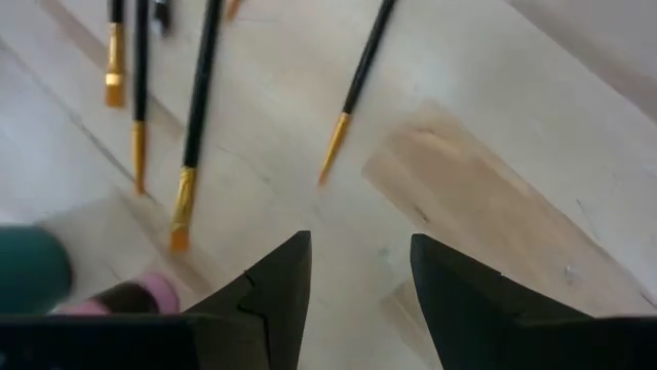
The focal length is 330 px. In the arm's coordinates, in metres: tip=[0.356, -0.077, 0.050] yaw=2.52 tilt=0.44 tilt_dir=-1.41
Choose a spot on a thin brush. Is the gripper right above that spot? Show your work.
Thin brush: pixel (115, 49)
Spot straight below the gripper: (383, 227)
Gap right in the picture ≈ -0.137 m
Gap up in the picture ≈ 0.089 m
Picture right, in the arm's axes = (cos(yaw), sin(yaw)) = (cos(2.52), sin(2.52)) = (-0.813, 0.582)
Picture up, in the arm's axes = (-sin(yaw), cos(yaw)) = (-0.582, -0.813)
Move = gap right * picture right + gap up * picture up = -0.137 * (-0.813, 0.582) + 0.089 * (-0.582, -0.813) = (0.060, -0.152) m
Goal = tip + move = (0.356, -0.077) + (0.060, -0.152) = (0.416, -0.229) m
Distance to move = sqrt(0.060^2 + (-0.152)^2) = 0.163 m
Lined up (within 0.02 m)? 0.163 >= 0.02, so no
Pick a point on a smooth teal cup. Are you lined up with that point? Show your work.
Smooth teal cup: pixel (35, 265)
Spot straight below the gripper: (383, 227)
Gap right in the picture ≈ -0.186 m
Gap up in the picture ≈ -0.027 m
Picture right, in the arm's axes = (cos(yaw), sin(yaw)) = (cos(2.52), sin(2.52)) = (-0.813, 0.582)
Picture up, in the arm's axes = (-sin(yaw), cos(yaw)) = (-0.582, -0.813)
Move = gap right * picture right + gap up * picture up = -0.186 * (-0.813, 0.582) + (-0.027) * (-0.582, -0.813) = (0.167, -0.086) m
Goal = tip + move = (0.356, -0.077) + (0.167, -0.086) = (0.523, -0.163) m
Distance to move = sqrt(0.167^2 + (-0.086)^2) = 0.188 m
Lined up (within 0.02 m)? 0.188 >= 0.02, so no
